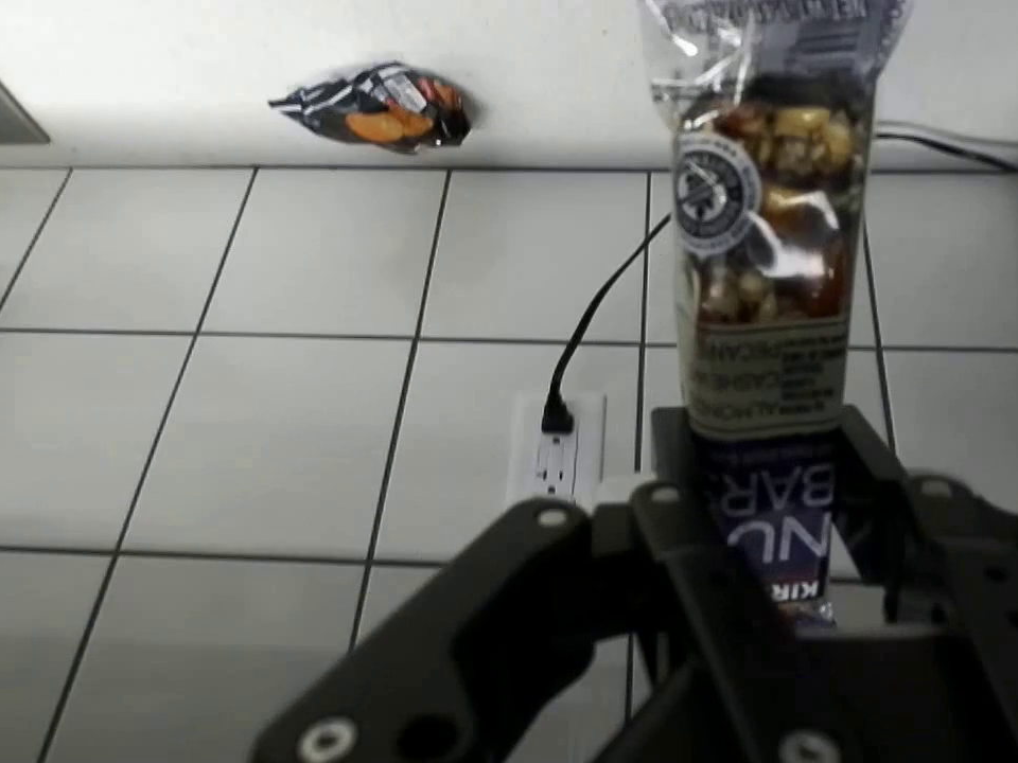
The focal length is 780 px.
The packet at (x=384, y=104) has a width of 6.9 centimeters.
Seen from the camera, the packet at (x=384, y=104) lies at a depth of 65.9 centimeters.
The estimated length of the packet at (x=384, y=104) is 15.1 centimeters.
